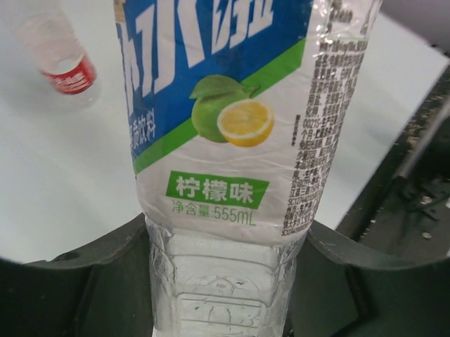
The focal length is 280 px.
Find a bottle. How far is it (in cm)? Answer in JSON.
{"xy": [38, 22], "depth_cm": 30.8}
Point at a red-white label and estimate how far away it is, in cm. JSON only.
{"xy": [72, 82], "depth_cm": 38.3}
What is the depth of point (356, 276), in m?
0.057
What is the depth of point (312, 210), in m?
0.085
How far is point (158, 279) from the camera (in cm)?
9.8
